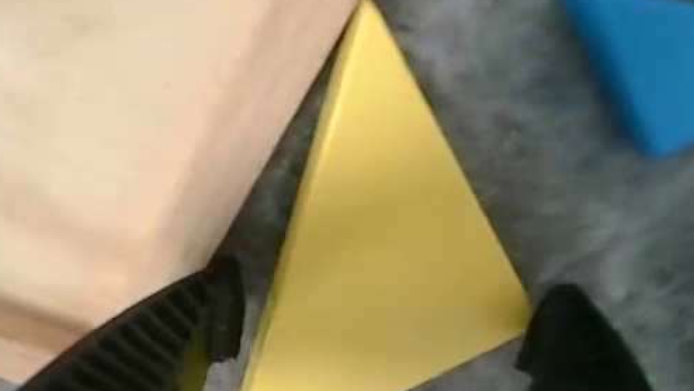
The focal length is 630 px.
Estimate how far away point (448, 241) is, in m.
0.111
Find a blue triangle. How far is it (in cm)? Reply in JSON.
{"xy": [645, 59], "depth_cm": 9.7}
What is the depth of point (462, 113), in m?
0.109
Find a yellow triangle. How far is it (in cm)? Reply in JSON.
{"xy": [387, 242], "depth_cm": 11.0}
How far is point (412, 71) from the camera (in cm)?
10.6
